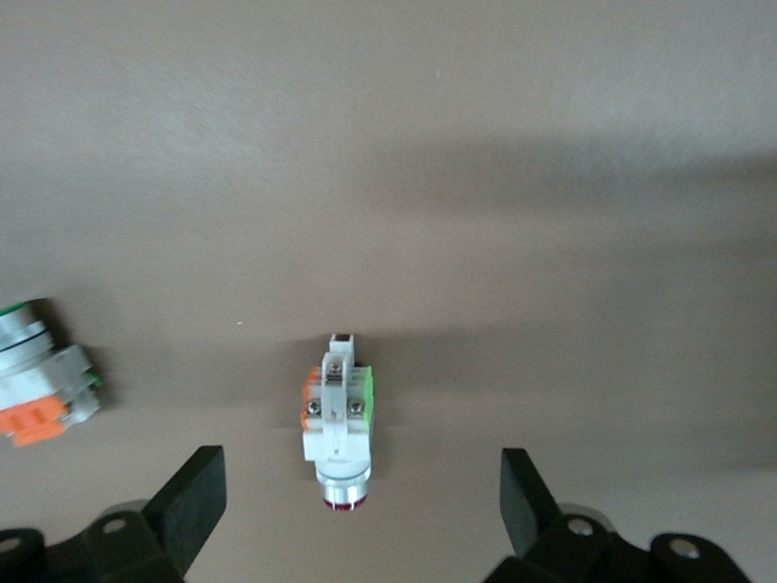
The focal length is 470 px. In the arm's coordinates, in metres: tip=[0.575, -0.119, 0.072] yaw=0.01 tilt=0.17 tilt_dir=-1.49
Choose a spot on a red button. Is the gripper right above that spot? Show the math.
Red button: pixel (339, 422)
Spot straight below the gripper: (367, 408)
Error right in the image ≈ -0.012 m
Error up in the image ≈ -0.004 m
Image right, in the arm's axes = (cos(yaw), sin(yaw)) = (cos(0.01), sin(0.01)) = (1.000, 0.010)
Image up, in the arm's axes = (-sin(yaw), cos(yaw)) = (-0.010, 1.000)
Move = error right * image right + error up * image up = -0.012 * (1.000, 0.010) + (-0.004) * (-0.010, 1.000) = (-0.012, -0.004) m
Goal = tip + move = (0.575, -0.119) + (-0.012, -0.004) = (0.563, -0.123) m
Length of the move = sqrt((-0.012)^2 + (-0.004)^2) = 0.013 m
Lined up (within 0.02 m)? 0.013 < 0.02, so yes
